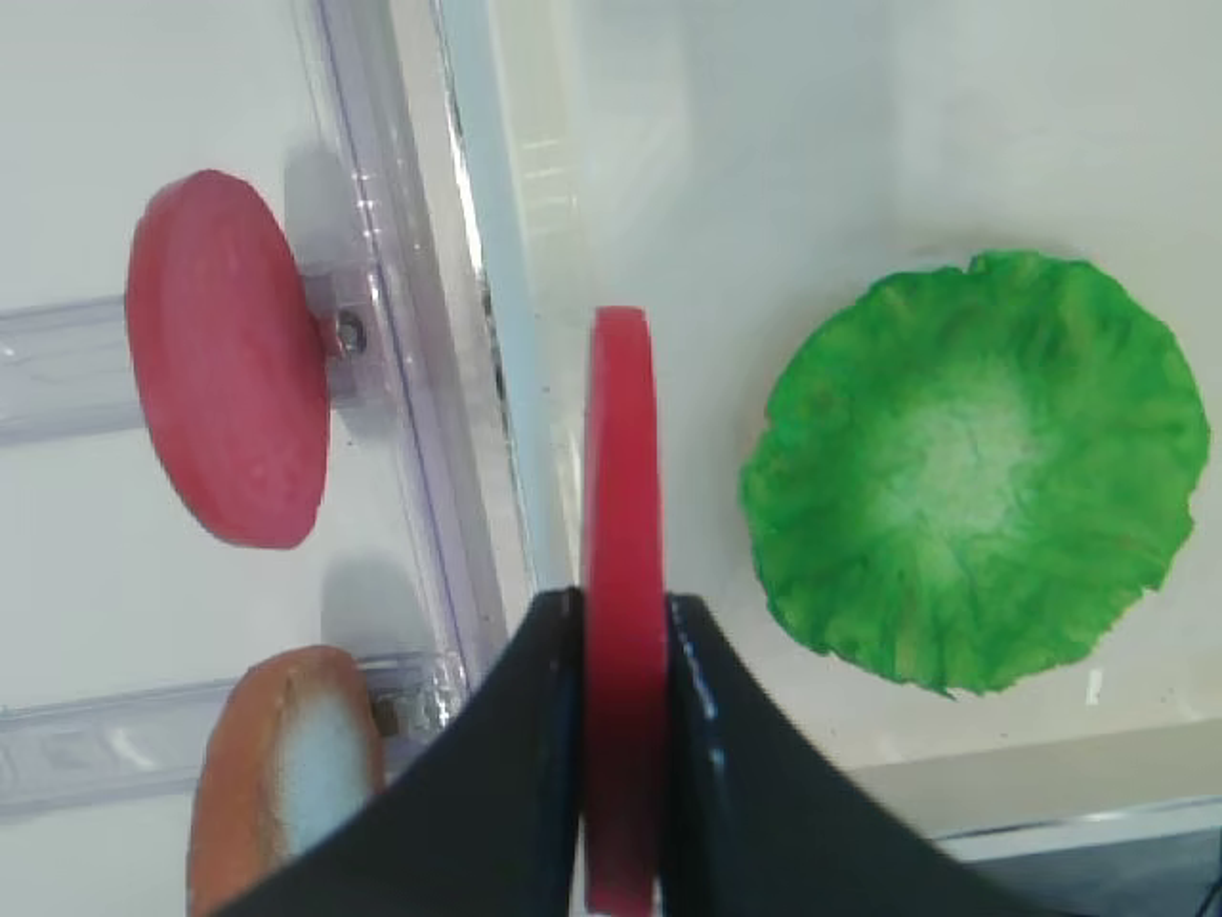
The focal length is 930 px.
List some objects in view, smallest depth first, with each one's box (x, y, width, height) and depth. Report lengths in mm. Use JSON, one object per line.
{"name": "brown toy slice", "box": [187, 646, 197, 271], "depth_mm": 215}
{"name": "white tray", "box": [447, 0, 775, 835], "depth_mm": 235}
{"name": "green toy lettuce", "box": [741, 252, 470, 441], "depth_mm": 240}

